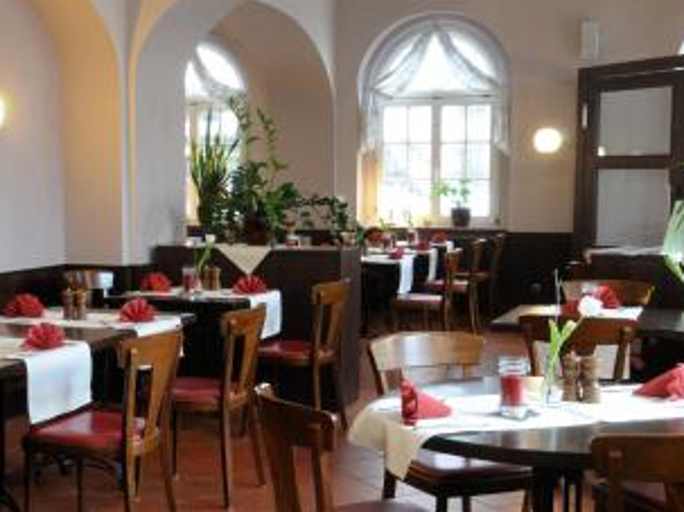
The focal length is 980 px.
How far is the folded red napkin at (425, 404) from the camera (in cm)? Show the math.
Endpoints: (400, 410), (451, 410)
Real size: about 14.0 cm
Size in the image = 451 - 400 = 51 px
Distance = focal length * real size / size in the image = 980 * 14.0 / 51 = 269.0 cm
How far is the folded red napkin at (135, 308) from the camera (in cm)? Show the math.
Endpoints: (118, 311), (156, 311)
Real size: about 16.5 cm
Size in the image = 156 - 118 = 38 px
Distance = focal length * real size / size in the image = 980 * 16.5 / 38 = 425.5 cm
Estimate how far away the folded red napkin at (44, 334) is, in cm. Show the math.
Endpoints: (24, 336), (65, 336)
Real size: about 15.5 cm
Size in the image = 65 - 24 = 41 px
Distance = focal length * real size / size in the image = 980 * 15.5 / 41 = 370.5 cm
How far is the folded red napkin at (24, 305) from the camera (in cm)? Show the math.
Endpoints: (4, 308), (44, 309)
Real size: about 18.6 cm
Size in the image = sqrt((44 - 4)^2 + (309 - 308)^2) = 40 px
Distance = focal length * real size / size in the image = 980 * 18.6 / 40 = 455.7 cm
